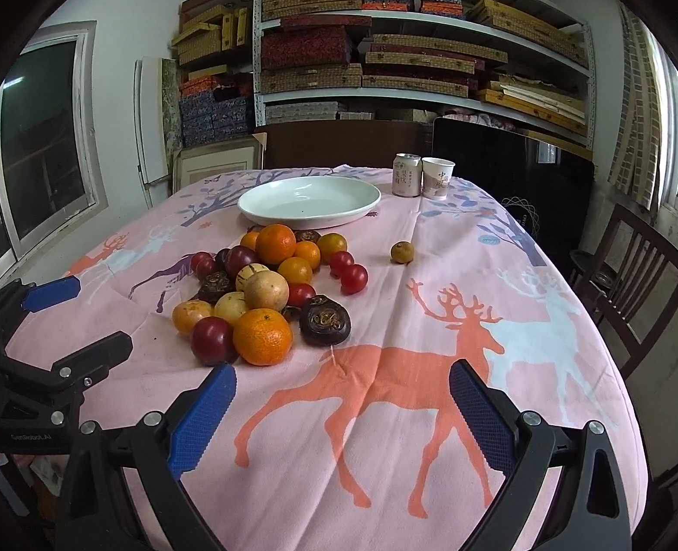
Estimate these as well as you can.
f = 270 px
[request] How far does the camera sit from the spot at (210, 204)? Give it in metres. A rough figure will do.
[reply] About 0.55 metres.
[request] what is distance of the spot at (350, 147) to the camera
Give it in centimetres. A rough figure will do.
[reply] 123 centimetres from the camera.
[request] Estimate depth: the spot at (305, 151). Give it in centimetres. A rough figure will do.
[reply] It's about 127 centimetres away.
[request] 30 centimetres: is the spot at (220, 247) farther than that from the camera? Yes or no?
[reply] yes
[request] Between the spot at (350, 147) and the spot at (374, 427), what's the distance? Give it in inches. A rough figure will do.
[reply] approx 51 inches
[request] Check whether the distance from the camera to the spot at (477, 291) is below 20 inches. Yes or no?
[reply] yes
